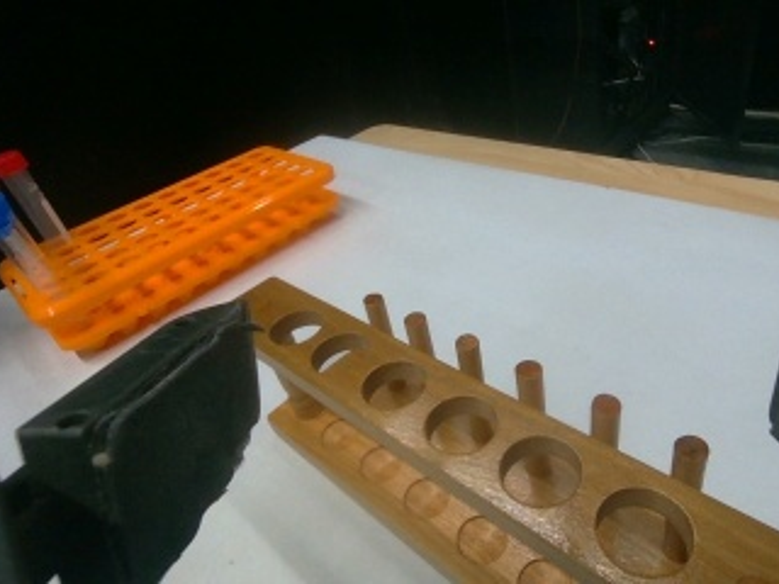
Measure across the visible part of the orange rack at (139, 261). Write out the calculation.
Physical size ≈ 23.3 cm
Opposite edges: (29, 315), (331, 174)
Size in pixels = √((331 - 29)² + (315 - 174)²) = 333 px
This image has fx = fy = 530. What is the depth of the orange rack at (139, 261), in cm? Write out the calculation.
Depth = focal length · physical size / size in pixels = 530 · 23.3 / 333 = 37.1 cm
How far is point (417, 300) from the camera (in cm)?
36.3
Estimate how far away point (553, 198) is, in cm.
44.7
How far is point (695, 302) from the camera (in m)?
0.32
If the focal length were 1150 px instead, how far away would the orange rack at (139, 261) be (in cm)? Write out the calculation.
Depth = focal length · physical size / size in pixels = 1150 · 23.3 / 333 = 80.5 cm
